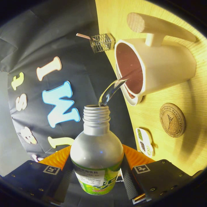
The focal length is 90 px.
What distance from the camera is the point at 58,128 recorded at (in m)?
0.643

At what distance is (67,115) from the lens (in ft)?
2.089

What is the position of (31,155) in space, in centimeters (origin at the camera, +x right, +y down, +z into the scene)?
(-81.4, 66.9, 66.8)

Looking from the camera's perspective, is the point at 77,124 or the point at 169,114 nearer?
the point at 169,114

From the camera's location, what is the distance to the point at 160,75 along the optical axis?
0.067 meters

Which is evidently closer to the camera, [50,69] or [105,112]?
[105,112]

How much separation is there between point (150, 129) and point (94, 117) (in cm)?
27.5

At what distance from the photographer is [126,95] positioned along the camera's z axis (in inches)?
16.07

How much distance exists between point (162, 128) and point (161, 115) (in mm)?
43

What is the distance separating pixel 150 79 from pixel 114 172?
125mm

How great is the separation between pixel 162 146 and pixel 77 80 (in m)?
0.647

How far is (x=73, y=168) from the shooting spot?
92 mm

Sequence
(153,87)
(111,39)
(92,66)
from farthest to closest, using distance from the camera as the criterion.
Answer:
(92,66) > (111,39) > (153,87)

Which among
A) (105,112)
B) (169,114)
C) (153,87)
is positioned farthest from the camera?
(169,114)

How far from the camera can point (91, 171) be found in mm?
77

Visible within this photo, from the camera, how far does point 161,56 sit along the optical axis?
0.061 metres

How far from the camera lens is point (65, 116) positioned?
2.092 ft

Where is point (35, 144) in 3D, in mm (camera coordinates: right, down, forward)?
(-662, 449, 659)

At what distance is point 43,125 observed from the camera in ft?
2.126

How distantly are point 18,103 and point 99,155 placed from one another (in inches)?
40.67

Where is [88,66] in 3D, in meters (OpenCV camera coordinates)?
(-0.105, -0.305, 0.628)

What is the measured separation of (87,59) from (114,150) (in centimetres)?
70.3

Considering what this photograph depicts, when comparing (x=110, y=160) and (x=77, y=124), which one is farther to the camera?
(x=77, y=124)
